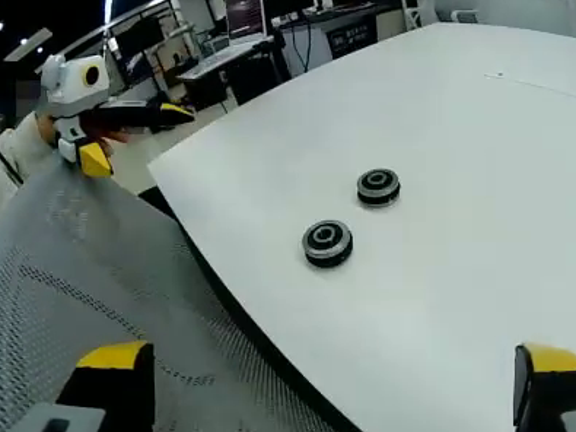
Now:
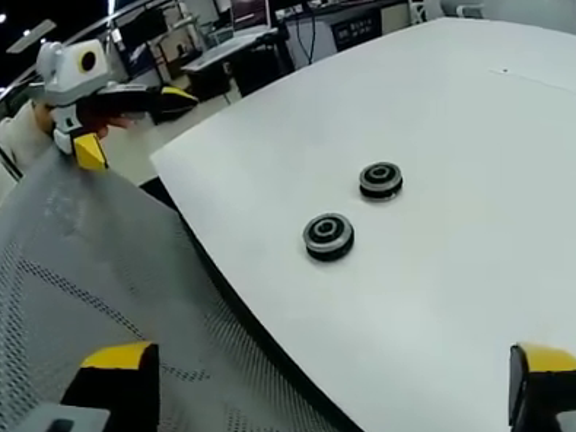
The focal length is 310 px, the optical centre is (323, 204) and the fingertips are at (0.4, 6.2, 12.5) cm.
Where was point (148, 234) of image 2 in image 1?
[148, 241]
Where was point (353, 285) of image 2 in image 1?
[352, 291]
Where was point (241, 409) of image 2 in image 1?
[242, 413]
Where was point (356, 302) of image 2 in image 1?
[356, 309]
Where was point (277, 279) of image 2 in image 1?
[277, 286]
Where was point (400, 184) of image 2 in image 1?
[397, 190]
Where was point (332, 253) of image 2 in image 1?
[331, 259]
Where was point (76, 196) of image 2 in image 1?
[78, 203]
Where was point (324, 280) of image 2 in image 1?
[323, 287]
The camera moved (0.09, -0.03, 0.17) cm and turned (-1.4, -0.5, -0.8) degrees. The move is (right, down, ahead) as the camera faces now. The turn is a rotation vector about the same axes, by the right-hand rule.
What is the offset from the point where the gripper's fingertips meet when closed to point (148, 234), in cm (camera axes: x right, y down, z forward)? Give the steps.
Match in image 1: (148, 241)
Lens distortion: too large to triangulate
Depth ≈ 29.6 cm
Right of the camera ≈ -19.0 cm
Down from the camera ≈ 3.2 cm
From the fingertips = (right, down, depth) − fingertips = (-19.0, 3.2, 29.6) − (0.4, 6.2, 12.5) = (-19.4, -3.0, 17.1) cm
Between the fingers? no
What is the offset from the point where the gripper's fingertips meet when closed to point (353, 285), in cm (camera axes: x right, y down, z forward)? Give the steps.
Match in image 1: (352, 291)
Lens distortion: small
With the camera's turn undone = (352, 291) rotated by (1.4, 0.5, 0.8) degrees = (353, 283)
Disparity in y = 283 − 285 = -2 px, too small to triangulate
Depth ≈ 23.5 cm
Right of the camera ≈ 2.4 cm
Down from the camera ≈ 6.3 cm
From the fingertips = (right, down, depth) − fingertips = (2.4, 6.3, 23.5) − (0.4, 6.2, 12.5) = (2.0, 0.1, 11.0) cm
Between the fingers? no
